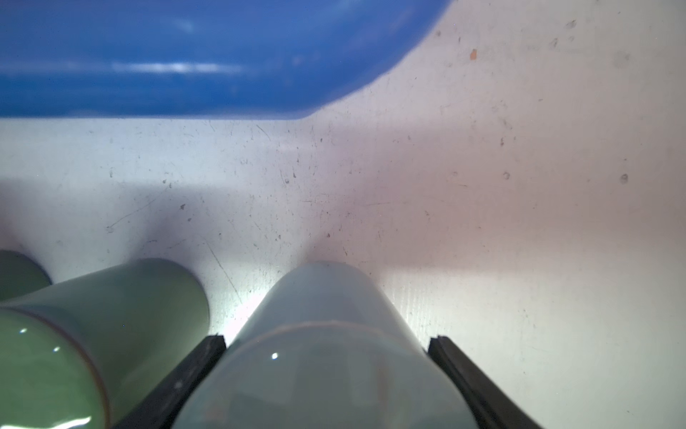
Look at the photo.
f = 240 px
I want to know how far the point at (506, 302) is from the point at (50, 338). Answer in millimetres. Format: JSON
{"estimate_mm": 243}
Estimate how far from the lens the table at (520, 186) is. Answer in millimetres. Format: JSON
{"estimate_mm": 164}
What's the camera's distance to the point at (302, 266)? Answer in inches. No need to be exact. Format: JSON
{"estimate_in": 7}
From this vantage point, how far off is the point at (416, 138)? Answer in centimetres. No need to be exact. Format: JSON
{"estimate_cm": 16}
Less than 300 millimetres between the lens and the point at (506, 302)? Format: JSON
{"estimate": true}
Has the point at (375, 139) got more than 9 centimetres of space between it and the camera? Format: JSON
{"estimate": true}
